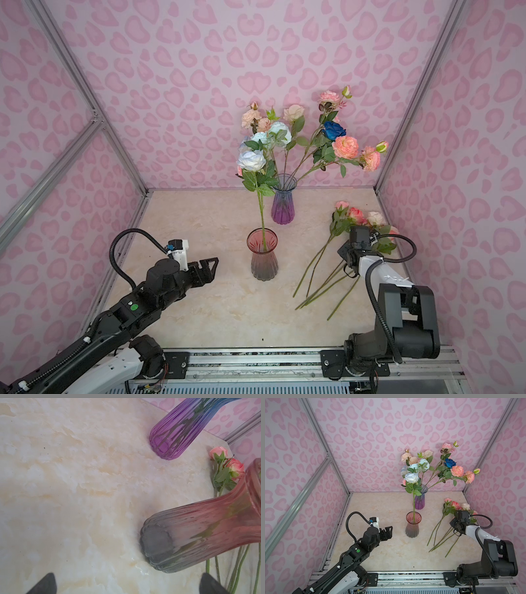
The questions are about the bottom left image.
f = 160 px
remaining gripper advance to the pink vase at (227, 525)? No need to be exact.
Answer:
0.10 m
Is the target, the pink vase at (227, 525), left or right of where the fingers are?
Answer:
right
